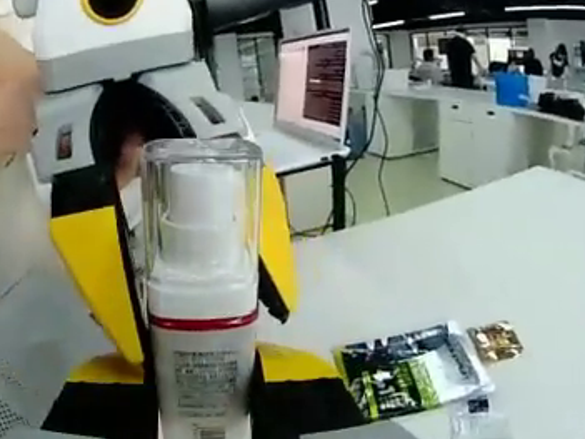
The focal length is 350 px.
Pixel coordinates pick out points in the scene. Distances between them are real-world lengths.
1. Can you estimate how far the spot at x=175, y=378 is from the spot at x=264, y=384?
2.3 centimeters.
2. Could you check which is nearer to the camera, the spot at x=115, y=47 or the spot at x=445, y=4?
The spot at x=115, y=47.
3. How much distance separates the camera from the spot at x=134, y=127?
15.7 centimeters.
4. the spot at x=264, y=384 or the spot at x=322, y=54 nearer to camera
The spot at x=264, y=384.
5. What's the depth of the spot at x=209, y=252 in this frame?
7.7 centimeters.
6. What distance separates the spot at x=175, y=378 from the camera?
8.4 centimeters.
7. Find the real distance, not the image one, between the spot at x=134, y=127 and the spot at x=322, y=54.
64.2 centimeters.
